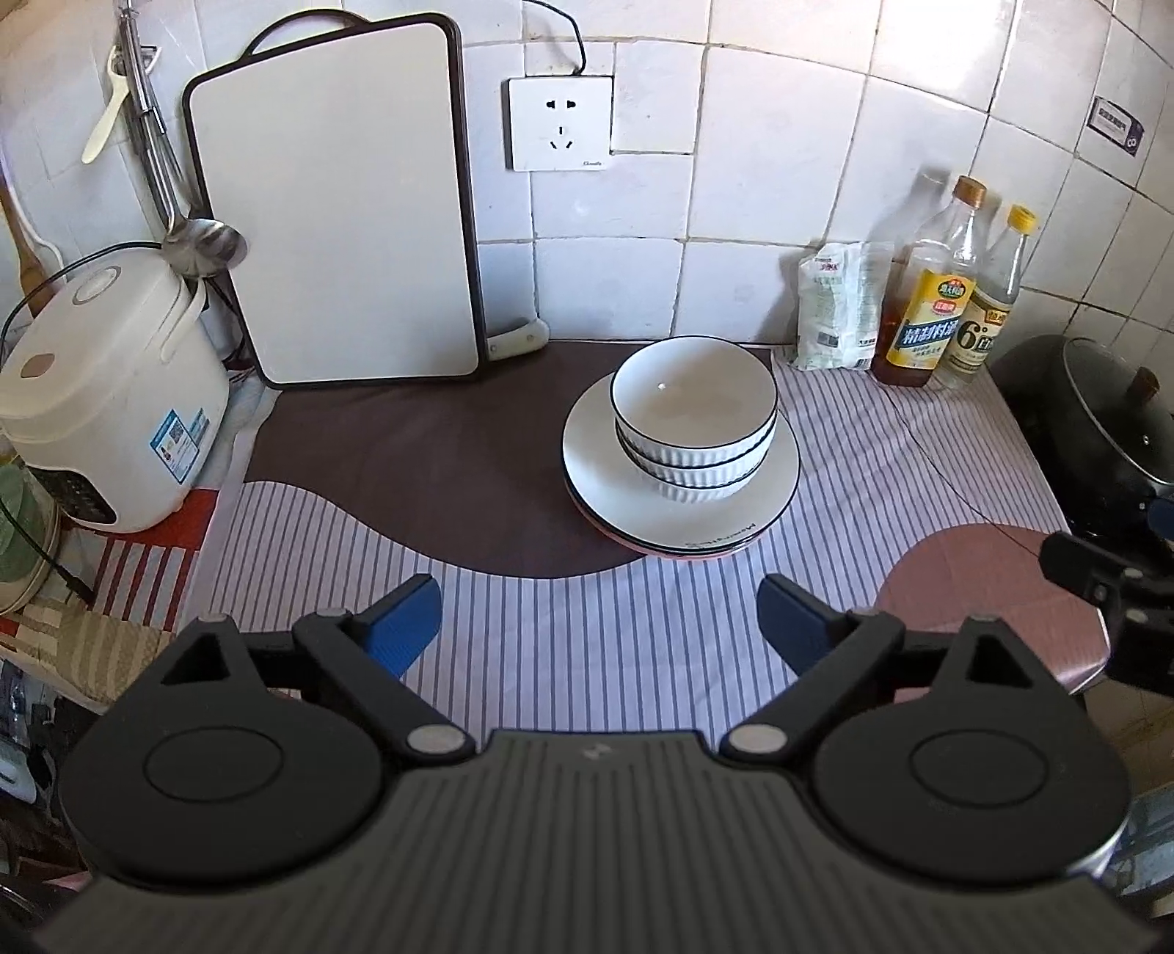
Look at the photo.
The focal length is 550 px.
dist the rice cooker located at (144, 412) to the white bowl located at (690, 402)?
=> 477 millimetres
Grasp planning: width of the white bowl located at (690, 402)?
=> 116 millimetres
